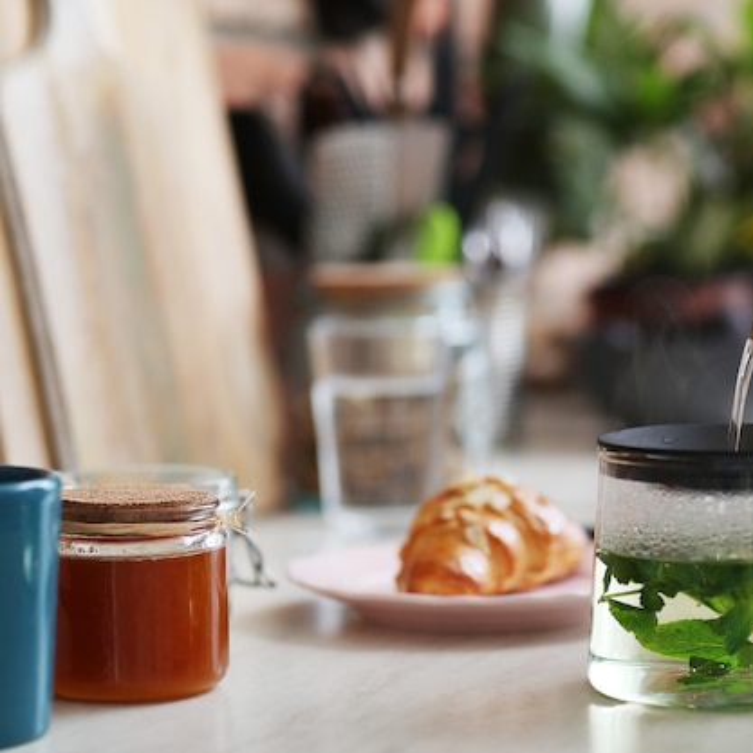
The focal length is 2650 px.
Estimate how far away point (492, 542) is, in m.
1.235
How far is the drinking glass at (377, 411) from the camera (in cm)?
163.1
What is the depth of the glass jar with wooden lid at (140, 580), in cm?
105.7
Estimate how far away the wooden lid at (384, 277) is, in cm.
162.8
